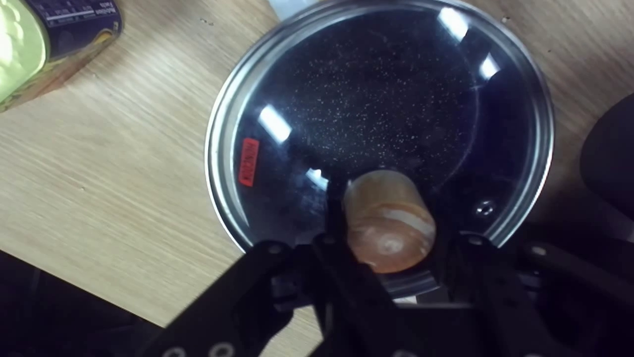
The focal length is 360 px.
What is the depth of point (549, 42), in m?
0.238
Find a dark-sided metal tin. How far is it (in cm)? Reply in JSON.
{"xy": [69, 37], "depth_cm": 18.1}
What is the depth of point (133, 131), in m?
0.271
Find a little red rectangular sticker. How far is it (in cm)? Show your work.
Position in the image: (248, 162)
Edge pixels: (244, 185), (251, 138)
Apparent size = √((251 − 244)² + (185 − 138)²) = 48 px
True size ≈ 2.4 cm
Distance from the camera = focal length × true size ÷ apparent size = 360 × 2.4 ÷ 48 = 18.0 cm
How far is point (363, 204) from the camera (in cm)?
14.7
